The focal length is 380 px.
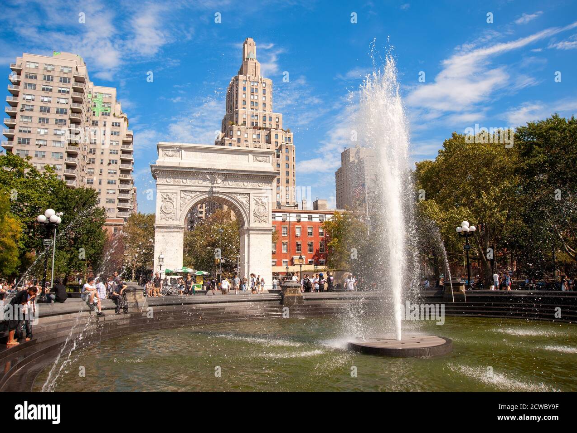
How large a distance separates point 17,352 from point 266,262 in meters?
23.3

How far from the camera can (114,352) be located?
10.1 metres

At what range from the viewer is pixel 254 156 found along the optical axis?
32329 millimetres

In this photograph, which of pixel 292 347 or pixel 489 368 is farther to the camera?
pixel 292 347

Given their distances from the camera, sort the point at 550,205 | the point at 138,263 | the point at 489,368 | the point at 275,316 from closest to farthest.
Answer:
1. the point at 489,368
2. the point at 275,316
3. the point at 550,205
4. the point at 138,263

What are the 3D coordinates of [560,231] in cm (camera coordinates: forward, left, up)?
(2533, -1795, -102)

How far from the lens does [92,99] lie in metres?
69.2

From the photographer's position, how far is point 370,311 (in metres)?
19.0

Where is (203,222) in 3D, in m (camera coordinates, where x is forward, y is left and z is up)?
(53.25, 11.86, -0.89)

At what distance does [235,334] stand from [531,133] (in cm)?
2987

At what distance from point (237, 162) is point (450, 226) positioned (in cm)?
1759

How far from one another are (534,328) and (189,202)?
23863 mm

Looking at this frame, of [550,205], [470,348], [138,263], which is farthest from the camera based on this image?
[138,263]

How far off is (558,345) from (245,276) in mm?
22884

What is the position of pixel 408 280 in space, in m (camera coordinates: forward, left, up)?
(31.48, -9.89, -5.27)

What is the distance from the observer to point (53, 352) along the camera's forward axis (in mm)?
8930

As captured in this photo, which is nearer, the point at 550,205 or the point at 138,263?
the point at 550,205

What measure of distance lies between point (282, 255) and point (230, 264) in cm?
1003

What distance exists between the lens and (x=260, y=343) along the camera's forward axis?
36.6 feet

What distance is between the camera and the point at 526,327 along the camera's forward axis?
14.1 metres

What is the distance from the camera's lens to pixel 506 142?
31069mm

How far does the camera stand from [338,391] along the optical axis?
669 cm

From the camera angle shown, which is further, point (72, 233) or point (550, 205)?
point (72, 233)
